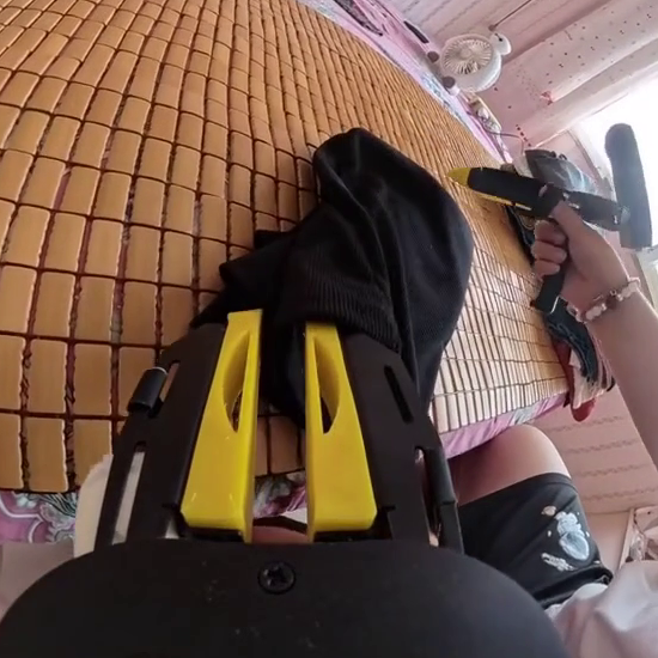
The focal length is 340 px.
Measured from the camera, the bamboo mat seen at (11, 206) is 13.4 centimetres away.
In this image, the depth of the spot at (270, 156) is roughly 29.1 centimetres.
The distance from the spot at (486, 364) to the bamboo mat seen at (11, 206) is 55.2 centimetres.
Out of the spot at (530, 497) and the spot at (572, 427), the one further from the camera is the spot at (572, 427).
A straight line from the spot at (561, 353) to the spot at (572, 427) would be 113.1 centimetres long.
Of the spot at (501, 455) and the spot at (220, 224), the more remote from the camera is the spot at (501, 455).
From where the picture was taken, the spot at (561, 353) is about 79.4 centimetres away.
